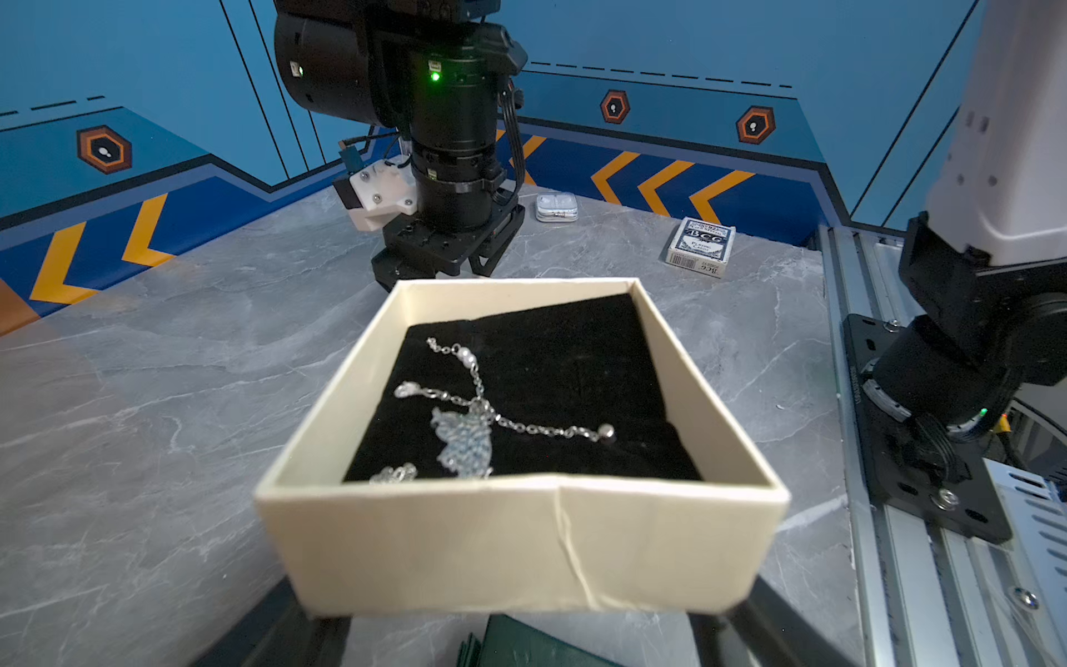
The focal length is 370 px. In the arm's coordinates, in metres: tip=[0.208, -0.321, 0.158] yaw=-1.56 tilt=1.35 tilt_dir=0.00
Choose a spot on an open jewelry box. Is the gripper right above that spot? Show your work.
Open jewelry box: pixel (520, 537)
Where the gripper would land: (517, 654)
Gap right in the picture ≈ -0.001 m
Gap up in the picture ≈ -0.016 m (measured parallel to the ground, though from here the point appears above the landing spot)
Picture right, in the arm's axes = (cos(yaw), sin(yaw)) = (cos(-1.56), sin(-1.56)) = (0.011, -1.000)
Picture up, in the arm's axes = (-sin(yaw), cos(yaw)) = (1.000, 0.011)
Move = gap right · picture right + gap up · picture up = -0.001 · (0.011, -1.000) + (-0.016) · (1.000, 0.011) = (-0.016, 0.001) m
New position = tip + move = (0.208, -0.321) + (-0.016, 0.001) = (0.192, -0.320) m
Distance to move = √((-0.016)² + 0.001²) = 0.016 m
Lined up (within 0.02 m)? 0.016 < 0.02, so yes
